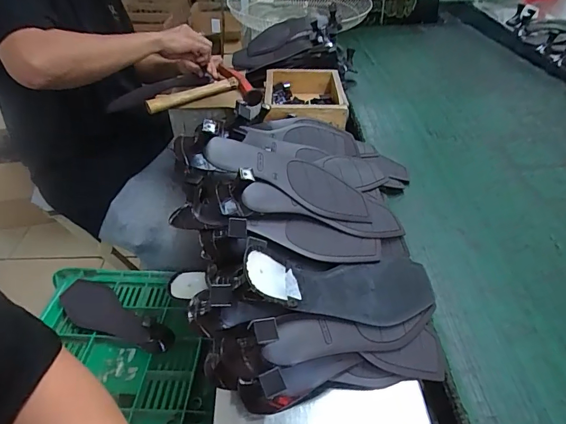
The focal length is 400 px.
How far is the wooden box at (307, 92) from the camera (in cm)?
78.9
